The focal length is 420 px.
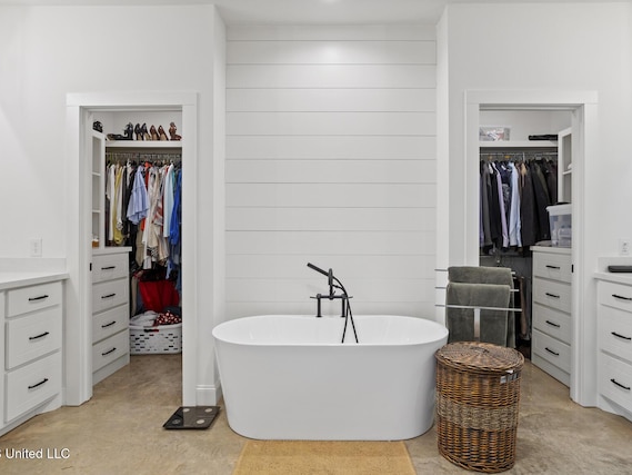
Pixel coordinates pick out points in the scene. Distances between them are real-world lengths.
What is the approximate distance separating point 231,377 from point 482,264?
2806 millimetres

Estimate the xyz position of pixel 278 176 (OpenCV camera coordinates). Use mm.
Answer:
(-276, -449, 3089)

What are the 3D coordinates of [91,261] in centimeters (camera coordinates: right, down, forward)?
(-161, 18, 306)

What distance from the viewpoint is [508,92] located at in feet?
9.05

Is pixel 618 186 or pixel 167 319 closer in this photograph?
pixel 618 186

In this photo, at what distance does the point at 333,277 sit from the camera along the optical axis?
117 inches

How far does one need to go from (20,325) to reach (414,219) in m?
2.58

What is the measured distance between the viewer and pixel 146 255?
3921 millimetres

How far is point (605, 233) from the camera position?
108 inches

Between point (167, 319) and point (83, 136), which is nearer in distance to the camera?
point (83, 136)

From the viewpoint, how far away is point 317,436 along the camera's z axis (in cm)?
233

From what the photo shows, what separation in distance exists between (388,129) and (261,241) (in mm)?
1241

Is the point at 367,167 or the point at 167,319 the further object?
the point at 167,319

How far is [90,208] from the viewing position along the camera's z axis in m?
2.97

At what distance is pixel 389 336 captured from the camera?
114 inches

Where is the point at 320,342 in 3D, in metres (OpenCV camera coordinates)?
(0.03, 0.72, 2.91)

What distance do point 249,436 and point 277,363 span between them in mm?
478

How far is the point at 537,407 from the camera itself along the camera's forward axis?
2.72m

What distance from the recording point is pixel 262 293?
3.10m

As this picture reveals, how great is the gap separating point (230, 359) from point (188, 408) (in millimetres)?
696

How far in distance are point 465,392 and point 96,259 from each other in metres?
2.78
